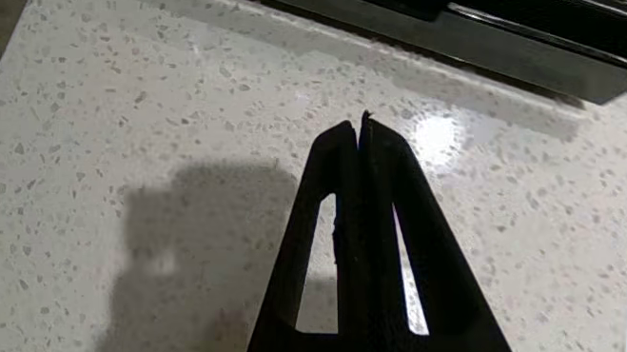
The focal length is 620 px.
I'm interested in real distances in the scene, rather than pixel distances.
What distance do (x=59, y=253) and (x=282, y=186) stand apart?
10.5cm

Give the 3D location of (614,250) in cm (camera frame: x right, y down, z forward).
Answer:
(13.7, 3.4, 28.4)

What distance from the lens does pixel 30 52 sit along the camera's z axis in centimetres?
29.5

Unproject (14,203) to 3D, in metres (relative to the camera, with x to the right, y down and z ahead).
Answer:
(-0.138, 0.012, 0.282)

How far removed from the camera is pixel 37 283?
0.276m

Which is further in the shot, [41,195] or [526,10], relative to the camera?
[41,195]

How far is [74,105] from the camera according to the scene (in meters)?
0.291

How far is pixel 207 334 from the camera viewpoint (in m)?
0.273

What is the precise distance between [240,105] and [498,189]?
12.6 centimetres

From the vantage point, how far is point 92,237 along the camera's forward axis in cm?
28.0

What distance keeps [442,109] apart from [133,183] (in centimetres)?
14.8

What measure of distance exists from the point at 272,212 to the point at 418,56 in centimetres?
10.2

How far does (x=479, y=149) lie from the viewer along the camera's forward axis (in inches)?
11.40

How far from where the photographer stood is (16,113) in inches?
11.40

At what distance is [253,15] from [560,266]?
7.30 inches

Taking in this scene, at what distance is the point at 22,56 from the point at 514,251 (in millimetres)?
248

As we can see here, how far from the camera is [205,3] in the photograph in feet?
0.984

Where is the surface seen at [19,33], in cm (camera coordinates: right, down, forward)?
(-14.2, -6.9, 29.6)

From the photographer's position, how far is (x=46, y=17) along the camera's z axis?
0.976 feet

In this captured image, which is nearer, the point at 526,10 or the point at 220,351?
the point at 526,10

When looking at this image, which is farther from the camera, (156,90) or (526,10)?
(156,90)
